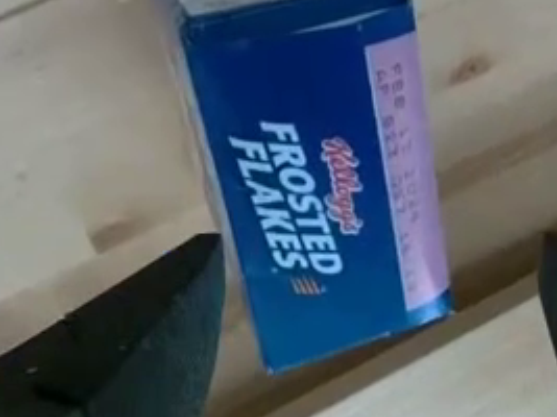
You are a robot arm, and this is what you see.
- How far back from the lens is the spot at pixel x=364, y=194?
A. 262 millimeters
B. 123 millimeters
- B
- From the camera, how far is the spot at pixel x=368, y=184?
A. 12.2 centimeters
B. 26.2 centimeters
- A
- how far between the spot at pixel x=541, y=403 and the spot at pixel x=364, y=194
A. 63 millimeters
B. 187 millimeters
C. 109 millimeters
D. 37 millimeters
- B
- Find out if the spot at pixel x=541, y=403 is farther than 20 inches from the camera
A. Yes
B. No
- B
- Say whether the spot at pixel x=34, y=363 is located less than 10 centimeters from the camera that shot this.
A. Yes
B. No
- A
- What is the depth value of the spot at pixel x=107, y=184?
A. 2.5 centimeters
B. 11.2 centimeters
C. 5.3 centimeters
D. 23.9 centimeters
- D
